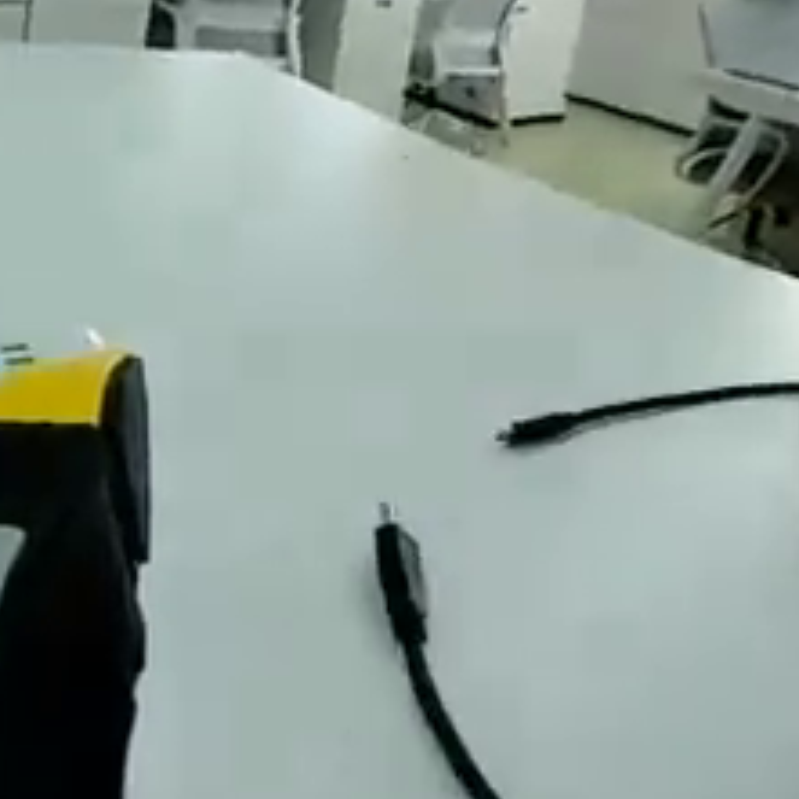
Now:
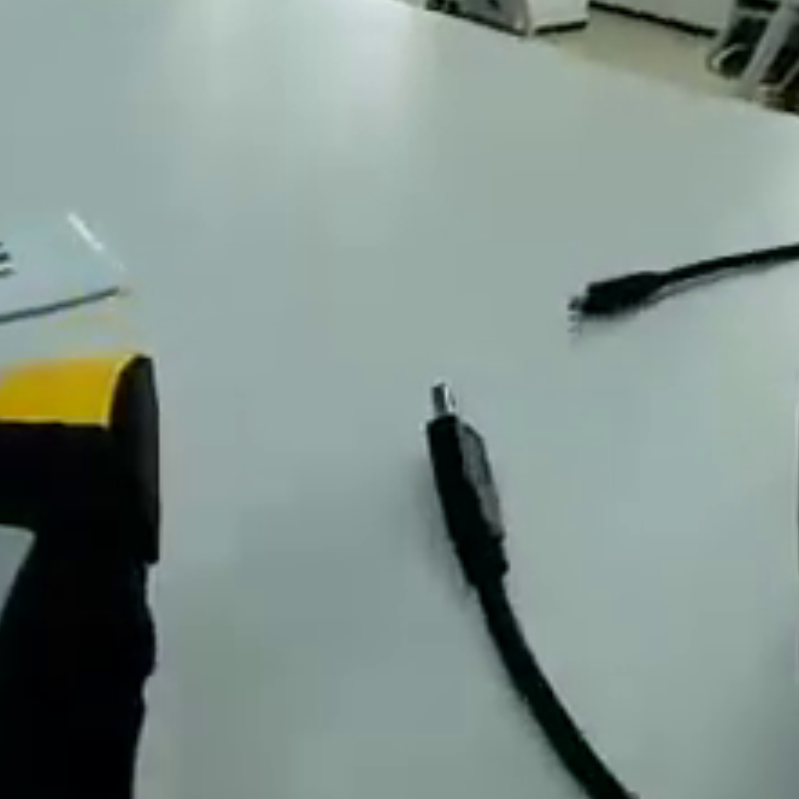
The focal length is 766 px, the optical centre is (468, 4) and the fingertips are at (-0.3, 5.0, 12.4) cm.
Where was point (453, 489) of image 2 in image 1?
[388, 592]
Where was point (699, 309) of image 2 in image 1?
[622, 444]
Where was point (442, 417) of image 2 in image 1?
[387, 525]
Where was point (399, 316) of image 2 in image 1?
[353, 436]
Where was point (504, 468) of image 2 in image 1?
[435, 576]
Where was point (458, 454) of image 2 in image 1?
[398, 558]
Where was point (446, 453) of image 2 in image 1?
[389, 556]
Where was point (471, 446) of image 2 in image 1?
[409, 552]
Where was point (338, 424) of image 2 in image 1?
[294, 526]
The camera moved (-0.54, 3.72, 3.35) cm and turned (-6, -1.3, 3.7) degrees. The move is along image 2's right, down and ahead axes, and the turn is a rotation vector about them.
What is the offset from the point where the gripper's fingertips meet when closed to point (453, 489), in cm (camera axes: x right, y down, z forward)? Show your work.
Same point in image 1: (388, 592)
Lens distortion: too large to triangulate
Depth ≈ 17.3 cm
Right of the camera ≈ -0.4 cm
Down from the camera ≈ 12.8 cm
Offset = (right, down, depth) - fingertips = (-0.4, 12.8, 17.3) - (-0.3, 5.0, 12.4) = (-0.1, 7.8, 4.9) cm
Between the fingers? no
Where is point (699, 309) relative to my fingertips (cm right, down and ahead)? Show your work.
Same point in image 1: (622, 444)
Lens distortion: too large to triangulate
Depth ≈ 31.1 cm
Right of the camera ≈ 10.3 cm
Down from the camera ≈ 13.5 cm
Offset = (right, down, depth) - fingertips = (10.3, 13.5, 31.1) - (-0.3, 5.0, 12.4) = (10.6, 8.5, 18.7) cm
Between the fingers? no
